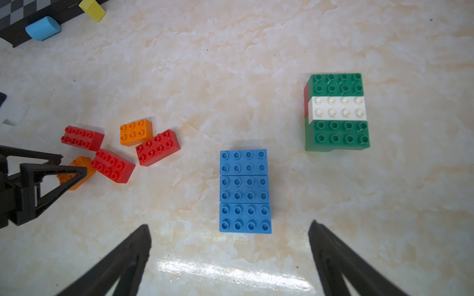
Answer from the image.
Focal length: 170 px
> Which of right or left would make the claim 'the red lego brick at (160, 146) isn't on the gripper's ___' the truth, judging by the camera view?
Right
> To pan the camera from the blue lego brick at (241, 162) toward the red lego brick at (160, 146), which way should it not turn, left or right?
Right
